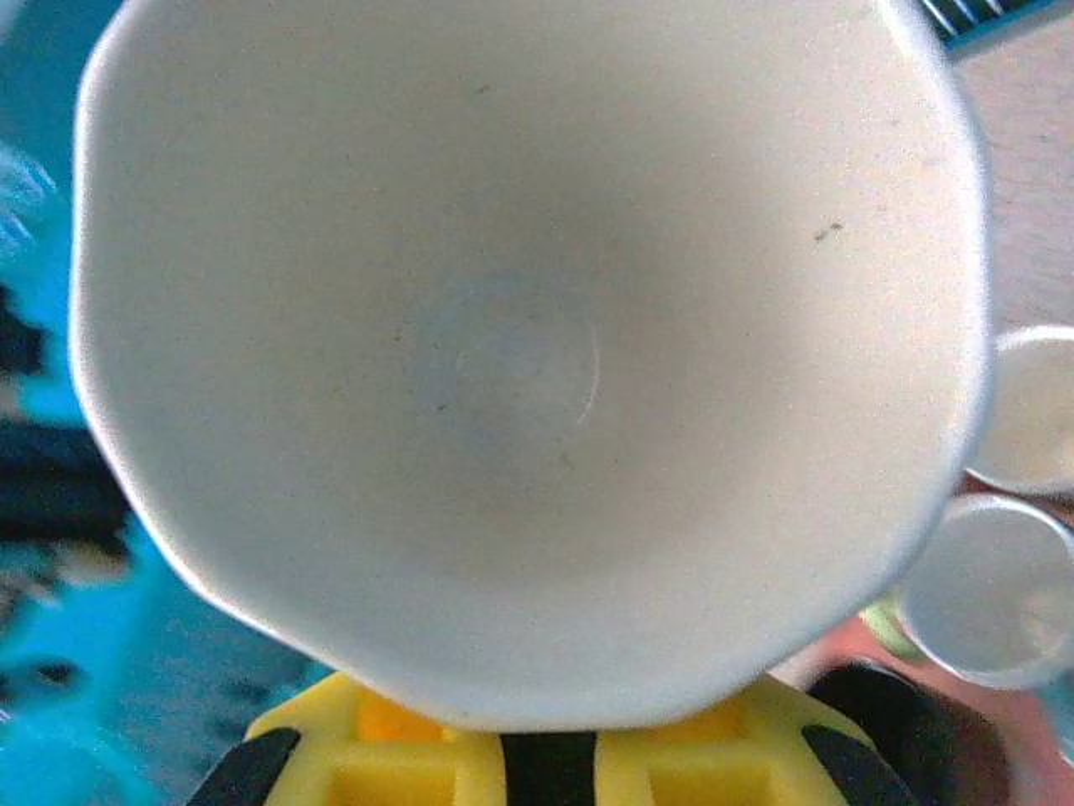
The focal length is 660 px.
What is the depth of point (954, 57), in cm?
55.3
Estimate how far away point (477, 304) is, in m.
0.11
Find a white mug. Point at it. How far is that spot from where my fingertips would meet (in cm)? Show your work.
Where the fingertips would meet: at (549, 654), depth ≈ 9.3 cm
White mug: at (531, 345), depth ≈ 11.4 cm
Forward = object depth − fingertip depth = 11.4 − 9.3 = 2.1 cm
Right of the fingertips ≈ -0.3 cm
Down from the fingertips ≈ -4.6 cm
Distance = √(forward² + right² + down²) = √(2.1² + (-0.3)² + (-4.6)²) = 5.1 cm
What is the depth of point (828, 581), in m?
0.06
